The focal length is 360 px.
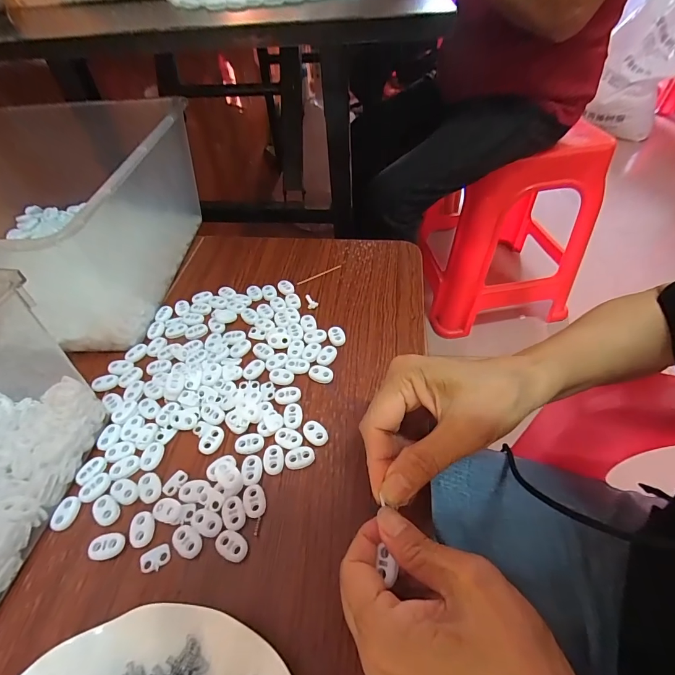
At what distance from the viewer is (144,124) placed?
455 millimetres

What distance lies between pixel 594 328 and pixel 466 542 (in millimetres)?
232

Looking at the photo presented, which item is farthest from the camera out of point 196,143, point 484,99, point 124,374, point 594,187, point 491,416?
point 196,143

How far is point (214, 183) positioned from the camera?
1.772 m

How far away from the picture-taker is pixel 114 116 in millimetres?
448

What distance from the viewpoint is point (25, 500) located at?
0.825 ft

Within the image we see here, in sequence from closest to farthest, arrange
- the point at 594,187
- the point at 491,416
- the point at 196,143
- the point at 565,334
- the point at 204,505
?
the point at 491,416 < the point at 204,505 < the point at 565,334 < the point at 594,187 < the point at 196,143

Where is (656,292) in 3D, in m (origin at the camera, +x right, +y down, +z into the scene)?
(0.287, -0.040, 0.329)

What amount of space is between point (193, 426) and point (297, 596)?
0.150 meters

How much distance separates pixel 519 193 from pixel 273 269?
0.634 metres

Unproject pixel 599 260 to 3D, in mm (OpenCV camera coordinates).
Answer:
(1263, -370, 1755)

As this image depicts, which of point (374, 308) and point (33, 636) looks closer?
point (33, 636)

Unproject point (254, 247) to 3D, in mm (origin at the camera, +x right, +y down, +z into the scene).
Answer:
(-105, -114, 463)

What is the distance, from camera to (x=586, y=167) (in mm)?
766

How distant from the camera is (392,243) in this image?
45.9 centimetres

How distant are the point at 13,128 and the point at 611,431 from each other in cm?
75.0

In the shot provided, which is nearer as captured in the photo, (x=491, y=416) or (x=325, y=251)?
(x=491, y=416)

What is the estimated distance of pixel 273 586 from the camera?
233 millimetres

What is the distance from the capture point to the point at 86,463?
0.940 feet

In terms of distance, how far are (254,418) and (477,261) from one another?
31.19 inches

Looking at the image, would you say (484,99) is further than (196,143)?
No

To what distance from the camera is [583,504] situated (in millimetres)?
360

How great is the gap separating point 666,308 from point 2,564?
0.506 m
